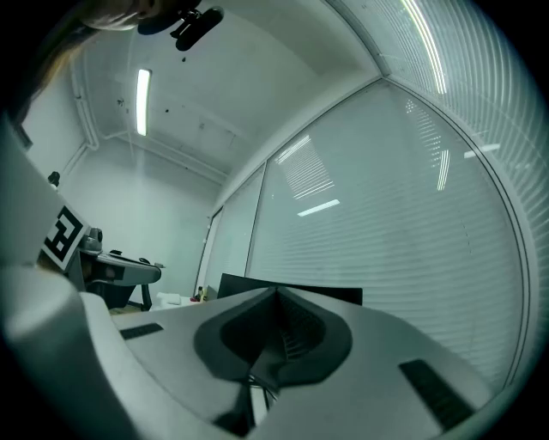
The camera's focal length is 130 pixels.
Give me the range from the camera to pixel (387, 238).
33.0 cm
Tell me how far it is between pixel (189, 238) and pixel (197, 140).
214.5 cm
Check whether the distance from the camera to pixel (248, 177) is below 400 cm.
yes
